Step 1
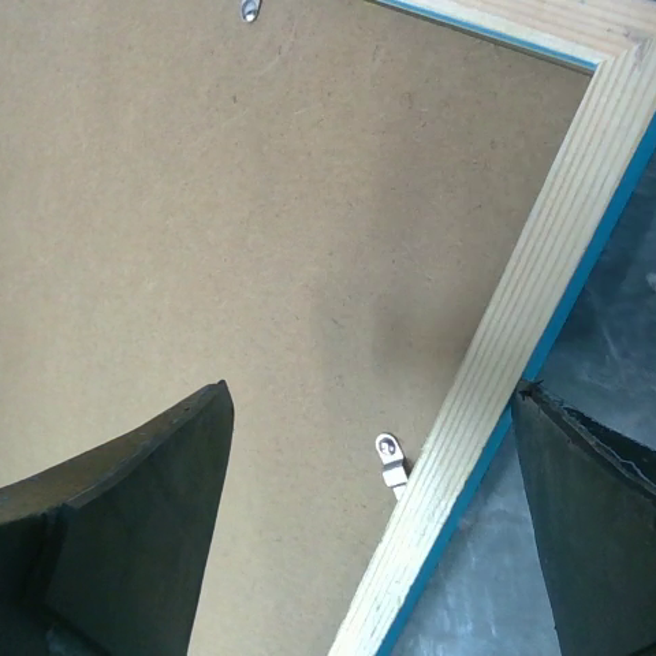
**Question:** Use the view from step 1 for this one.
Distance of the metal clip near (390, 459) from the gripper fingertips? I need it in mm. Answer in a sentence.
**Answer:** The Euclidean distance from the gripper fingertips to the metal clip near (390, 459) is 50 millimeters.

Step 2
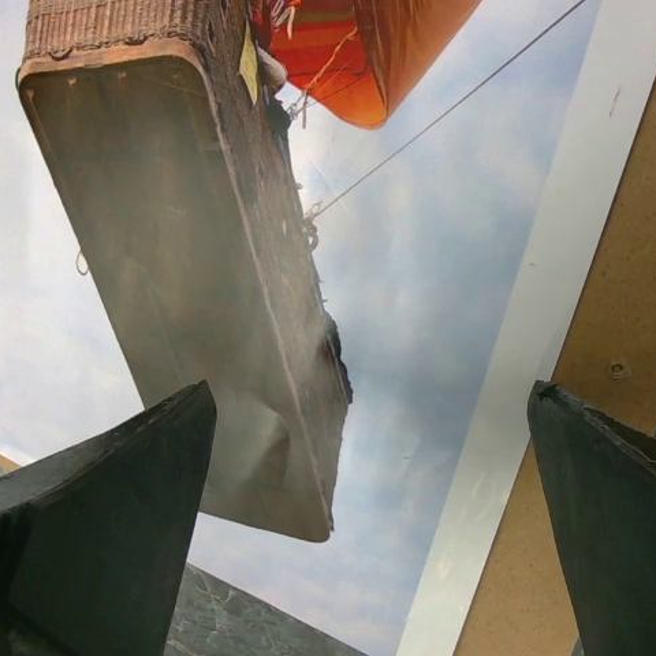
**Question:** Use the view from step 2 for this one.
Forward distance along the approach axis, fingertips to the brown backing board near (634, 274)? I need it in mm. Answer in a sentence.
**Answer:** Along where the gripper points, the separation between its tips and the brown backing board near (634, 274) is 18 millimeters.

